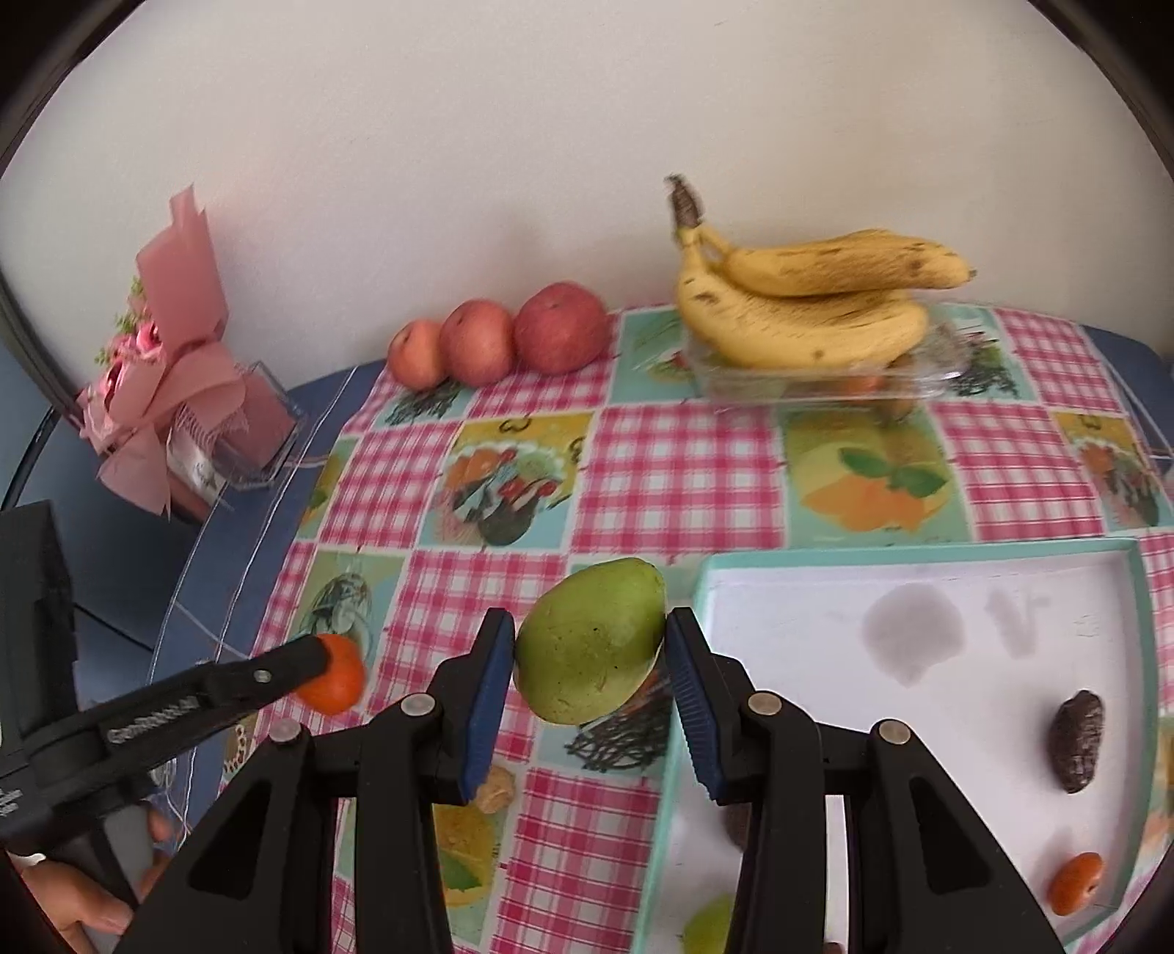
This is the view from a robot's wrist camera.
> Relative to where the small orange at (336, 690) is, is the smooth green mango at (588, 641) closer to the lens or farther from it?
Closer.
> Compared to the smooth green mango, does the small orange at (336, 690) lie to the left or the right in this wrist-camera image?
Left.
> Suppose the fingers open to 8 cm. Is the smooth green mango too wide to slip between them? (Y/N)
N.
